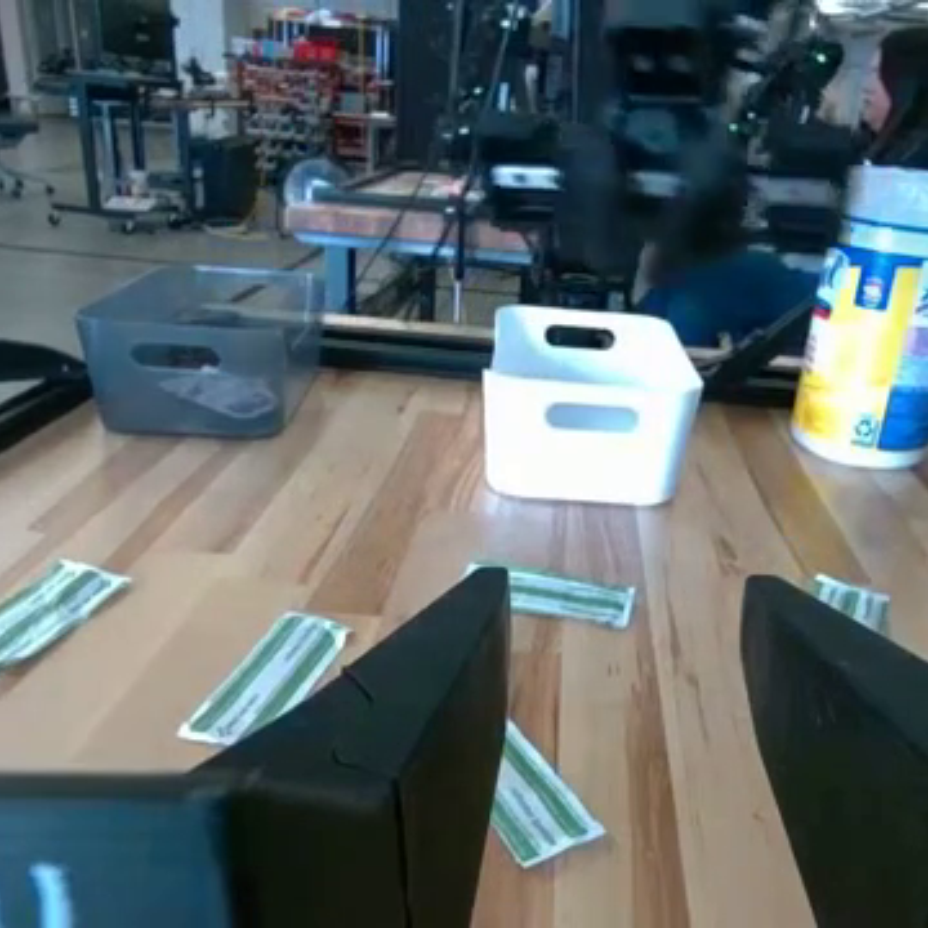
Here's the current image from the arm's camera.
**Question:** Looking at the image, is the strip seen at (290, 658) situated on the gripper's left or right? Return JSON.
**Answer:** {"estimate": "left"}

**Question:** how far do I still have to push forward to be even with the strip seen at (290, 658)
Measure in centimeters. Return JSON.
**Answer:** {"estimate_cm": 22.5}

